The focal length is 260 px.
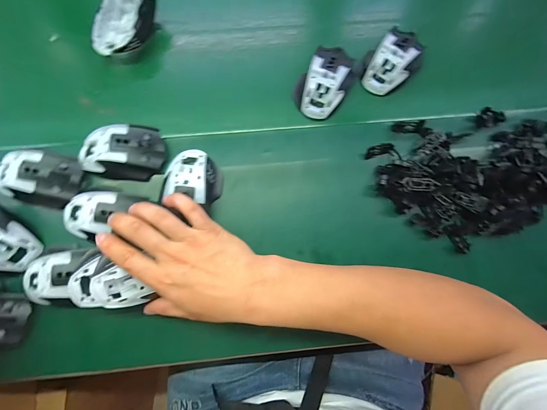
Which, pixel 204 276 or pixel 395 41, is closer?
pixel 204 276

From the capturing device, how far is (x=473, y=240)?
1.174 ft

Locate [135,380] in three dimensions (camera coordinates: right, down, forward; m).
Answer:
(-0.400, 0.510, 0.766)

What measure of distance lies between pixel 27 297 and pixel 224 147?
1.017ft

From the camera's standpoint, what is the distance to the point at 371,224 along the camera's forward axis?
36.6cm

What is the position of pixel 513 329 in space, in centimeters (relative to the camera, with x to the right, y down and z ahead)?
(21.6, 11.2, 23.7)

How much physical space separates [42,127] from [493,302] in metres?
1.218

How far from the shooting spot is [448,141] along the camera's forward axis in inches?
14.58

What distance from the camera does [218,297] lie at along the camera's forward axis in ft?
0.838

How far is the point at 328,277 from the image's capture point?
25.7 cm

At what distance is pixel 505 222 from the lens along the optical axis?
1.154 feet

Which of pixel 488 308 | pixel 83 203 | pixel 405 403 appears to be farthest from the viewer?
pixel 405 403

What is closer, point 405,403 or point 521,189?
point 521,189

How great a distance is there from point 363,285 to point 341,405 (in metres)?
0.210

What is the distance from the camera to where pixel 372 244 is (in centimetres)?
36.4

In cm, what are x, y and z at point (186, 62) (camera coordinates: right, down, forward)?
(-13.8, -22.8, 42.0)

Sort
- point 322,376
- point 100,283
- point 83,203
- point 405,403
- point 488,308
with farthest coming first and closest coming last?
point 405,403, point 322,376, point 83,203, point 100,283, point 488,308

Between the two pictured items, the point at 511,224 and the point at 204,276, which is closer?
the point at 204,276

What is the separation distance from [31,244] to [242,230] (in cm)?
26.9

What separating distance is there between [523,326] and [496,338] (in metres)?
0.035

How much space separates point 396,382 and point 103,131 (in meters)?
0.573

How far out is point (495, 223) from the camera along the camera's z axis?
35.2 centimetres

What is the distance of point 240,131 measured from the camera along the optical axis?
39.0 centimetres
